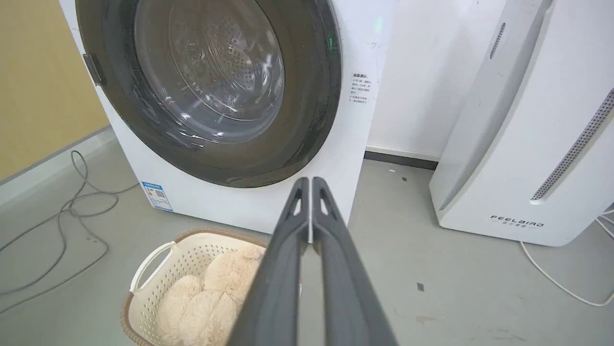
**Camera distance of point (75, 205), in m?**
around 0.794m

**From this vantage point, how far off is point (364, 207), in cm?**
around 83.3cm

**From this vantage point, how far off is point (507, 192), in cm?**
around 60.3cm

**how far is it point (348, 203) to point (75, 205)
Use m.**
around 0.934m

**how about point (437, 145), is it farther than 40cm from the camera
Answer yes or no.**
yes

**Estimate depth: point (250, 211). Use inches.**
around 25.3in

